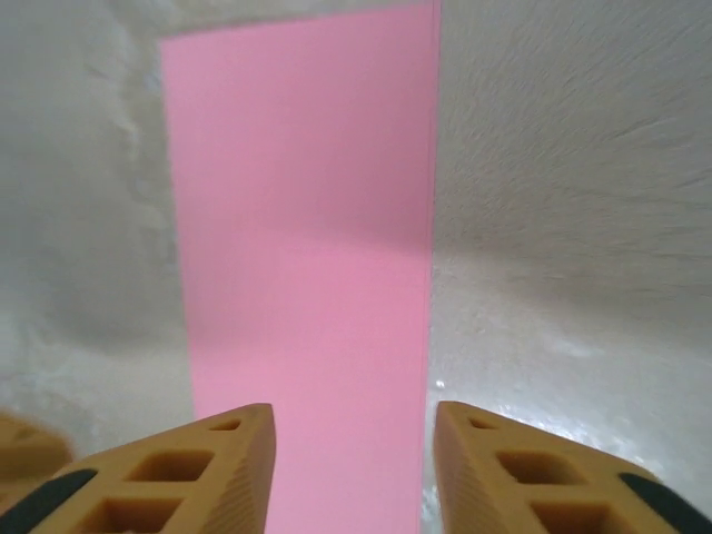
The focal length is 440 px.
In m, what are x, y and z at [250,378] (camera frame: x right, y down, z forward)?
(-0.040, 0.045, 0.171)

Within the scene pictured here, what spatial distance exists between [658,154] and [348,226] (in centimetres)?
8.2

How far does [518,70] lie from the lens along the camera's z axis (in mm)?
108

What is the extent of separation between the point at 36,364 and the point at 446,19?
264 millimetres

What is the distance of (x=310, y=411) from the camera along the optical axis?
16.1 centimetres

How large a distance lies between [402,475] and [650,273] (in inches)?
3.93

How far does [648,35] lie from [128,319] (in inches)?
8.20

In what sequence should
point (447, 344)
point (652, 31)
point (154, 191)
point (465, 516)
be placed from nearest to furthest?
point (465, 516)
point (652, 31)
point (447, 344)
point (154, 191)

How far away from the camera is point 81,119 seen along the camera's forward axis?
0.595 ft

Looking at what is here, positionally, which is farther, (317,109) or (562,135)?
(317,109)

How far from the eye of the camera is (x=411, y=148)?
12.4 centimetres

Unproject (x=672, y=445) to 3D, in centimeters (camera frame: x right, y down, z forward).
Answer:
(8.2, 4.6, 11.1)

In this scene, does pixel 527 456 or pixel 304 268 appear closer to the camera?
pixel 527 456

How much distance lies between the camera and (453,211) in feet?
0.40

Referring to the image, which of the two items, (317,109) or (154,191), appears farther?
(154,191)

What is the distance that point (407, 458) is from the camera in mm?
147

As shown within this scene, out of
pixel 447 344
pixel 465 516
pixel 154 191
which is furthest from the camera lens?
pixel 154 191

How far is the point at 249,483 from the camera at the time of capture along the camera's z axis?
7.4cm

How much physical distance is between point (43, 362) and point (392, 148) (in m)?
0.23

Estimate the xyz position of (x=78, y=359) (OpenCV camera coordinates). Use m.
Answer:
(-0.139, 0.048, 0.220)

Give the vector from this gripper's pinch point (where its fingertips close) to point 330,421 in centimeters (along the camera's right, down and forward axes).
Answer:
(-0.9, 2.3, 6.4)

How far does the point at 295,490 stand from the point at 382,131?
14.0cm

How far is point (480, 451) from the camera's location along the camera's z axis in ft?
0.23

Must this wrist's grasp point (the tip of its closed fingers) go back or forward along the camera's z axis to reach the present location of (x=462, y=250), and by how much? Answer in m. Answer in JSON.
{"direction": "forward", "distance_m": 0.030}

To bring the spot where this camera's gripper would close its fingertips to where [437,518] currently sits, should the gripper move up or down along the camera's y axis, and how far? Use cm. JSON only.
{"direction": "down", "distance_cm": 5.2}

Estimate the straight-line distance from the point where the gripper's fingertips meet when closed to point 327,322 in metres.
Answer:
0.06

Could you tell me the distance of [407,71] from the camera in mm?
120
